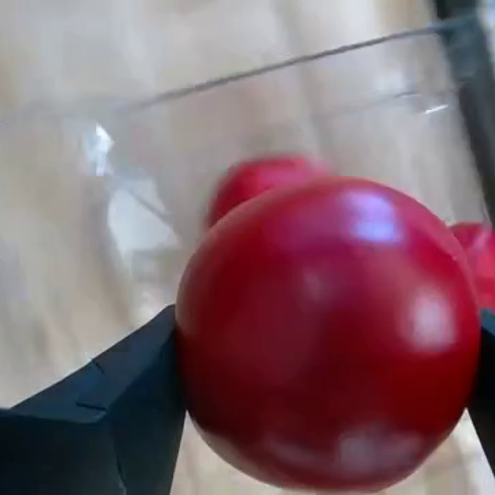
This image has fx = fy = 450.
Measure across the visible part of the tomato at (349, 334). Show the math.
Real size ≈ 5.7 cm
Opposite edges: (178, 334), (479, 334)
Apparent size = 479 − 178 = 301 px
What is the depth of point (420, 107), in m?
0.279
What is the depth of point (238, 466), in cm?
8.7
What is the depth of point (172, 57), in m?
0.247
